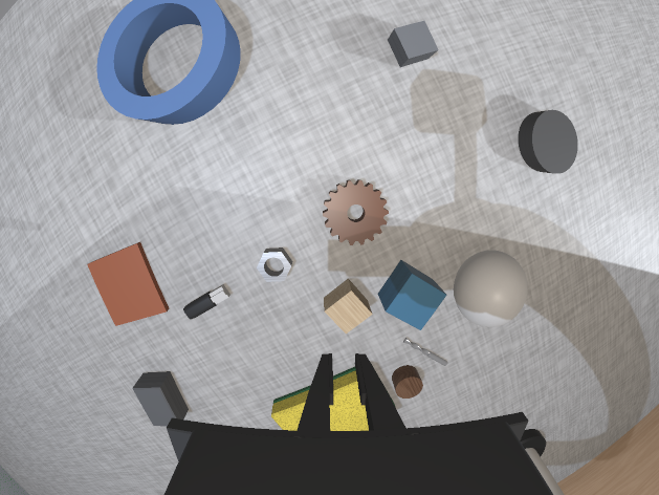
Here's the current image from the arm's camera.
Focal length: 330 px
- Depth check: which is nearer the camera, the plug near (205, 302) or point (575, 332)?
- It's the plug near (205, 302).
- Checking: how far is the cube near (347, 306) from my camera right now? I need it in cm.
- The depth is 26.7 cm.
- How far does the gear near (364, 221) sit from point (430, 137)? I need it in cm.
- Estimated: 9.2 cm.
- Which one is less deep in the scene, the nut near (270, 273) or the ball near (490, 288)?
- The ball is closest.
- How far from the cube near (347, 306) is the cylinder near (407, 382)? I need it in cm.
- The distance is about 10.8 cm.
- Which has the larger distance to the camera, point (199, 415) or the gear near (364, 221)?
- Point (199, 415) is farther.
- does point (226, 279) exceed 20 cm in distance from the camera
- Yes
